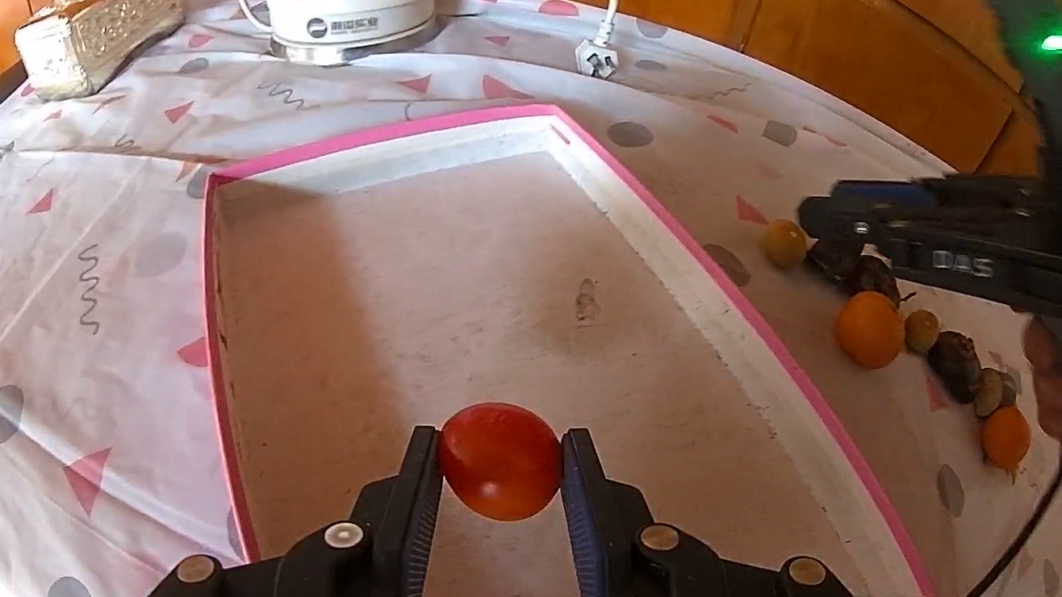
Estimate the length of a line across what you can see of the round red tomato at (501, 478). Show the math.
Physical span ≈ 2.7 cm
Edges: (501, 402), (501, 521)
Span in pixels = 521 - 402 = 119 px
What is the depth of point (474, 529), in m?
0.141
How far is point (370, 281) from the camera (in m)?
0.198
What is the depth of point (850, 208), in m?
0.161
